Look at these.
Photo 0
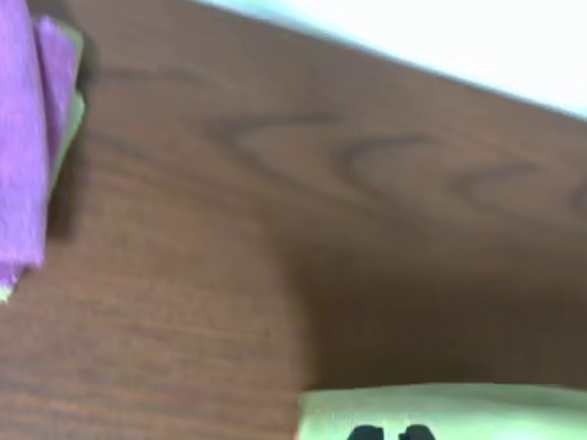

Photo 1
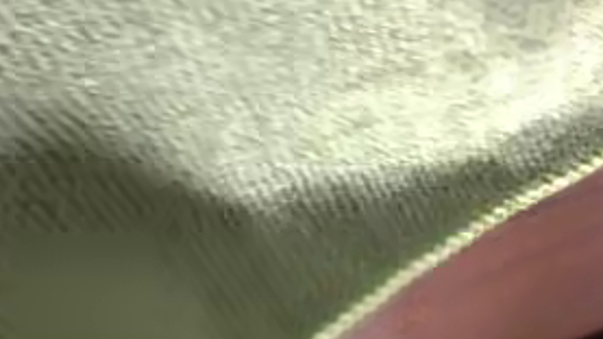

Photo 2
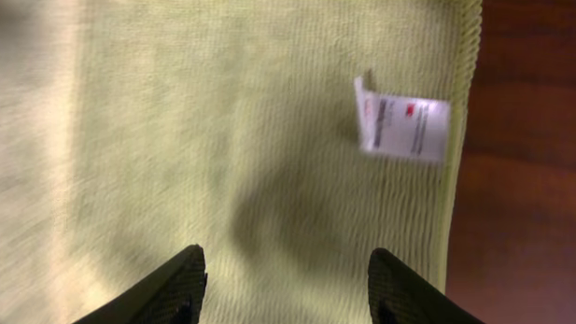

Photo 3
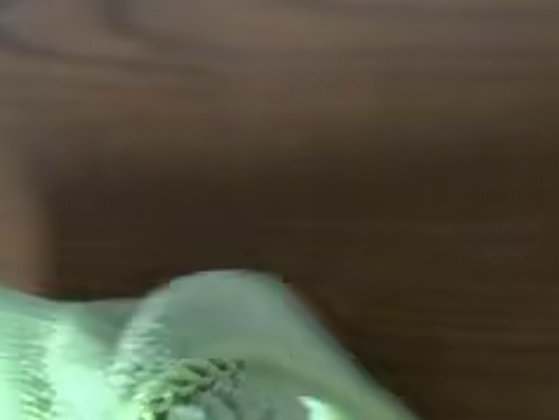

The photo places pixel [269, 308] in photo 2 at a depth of 0.12m.
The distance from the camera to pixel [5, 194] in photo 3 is 0.40m.
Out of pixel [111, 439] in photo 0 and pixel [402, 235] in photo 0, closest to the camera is pixel [111, 439] in photo 0.
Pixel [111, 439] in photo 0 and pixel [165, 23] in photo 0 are 0.28m apart.
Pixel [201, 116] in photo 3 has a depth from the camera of 0.38m.
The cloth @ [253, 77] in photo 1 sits 0.10m from the camera.
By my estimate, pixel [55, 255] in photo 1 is 0.10m from the camera.
